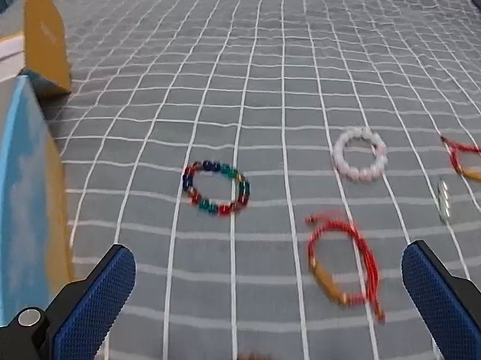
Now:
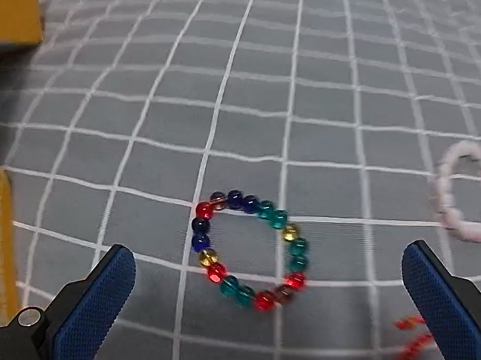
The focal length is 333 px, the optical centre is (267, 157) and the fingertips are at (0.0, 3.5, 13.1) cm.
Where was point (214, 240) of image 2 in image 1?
[195, 184]
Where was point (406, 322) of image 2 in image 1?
[312, 219]
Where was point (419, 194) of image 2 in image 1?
[323, 158]
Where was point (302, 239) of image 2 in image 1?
[246, 181]
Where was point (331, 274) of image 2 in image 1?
[264, 196]
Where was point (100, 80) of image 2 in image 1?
[120, 112]
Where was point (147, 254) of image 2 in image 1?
[157, 193]
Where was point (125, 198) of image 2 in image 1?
[142, 168]
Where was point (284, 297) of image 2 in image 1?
[235, 208]
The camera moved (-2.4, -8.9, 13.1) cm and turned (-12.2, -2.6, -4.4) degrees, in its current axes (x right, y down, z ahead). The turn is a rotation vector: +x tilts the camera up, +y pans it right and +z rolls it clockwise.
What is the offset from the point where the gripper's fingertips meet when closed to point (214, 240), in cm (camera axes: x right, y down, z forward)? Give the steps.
Match in image 1: (195, 184)
Lens distortion: small
Without the rotation = (195, 184) rotated by (12.2, 2.6, 4.4) degrees = (211, 108)
Shift in y = 108 - 240 = -132 px
Pixels from centre = 108 - 157 = -49 px
Depth = (focal length · move down - pixels from centre · move ahead) / shift = (333 · (-8.9) - (-49) · 13.1) / (-132) = (-2963.7 - (-641.9)) / (-132) = -2321.8 / (-132) = 17.6 cm
Right of the camera ≈ -2.9 cm
Down from the camera ≈ 4.5 cm
Offset = (right, down, depth) - fingertips = (-2.9, 4.5, 17.6) - (0.0, 3.5, 13.1) = (-2.9, 1.0, 4.5) cm
Is that point where the fingertips would close? no
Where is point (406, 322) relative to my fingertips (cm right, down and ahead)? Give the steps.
Match in image 1: (312, 219)
Lens distortion: too large to triangulate
Depth by eye ≈ 14.9 cm
Right of the camera ≈ 7.3 cm
Down from the camera ≈ 8.7 cm
Offset = (right, down, depth) - fingertips = (7.3, 8.7, 14.9) - (0.0, 3.5, 13.1) = (7.3, 5.2, 1.8) cm
Is that point where the fingertips would close? no
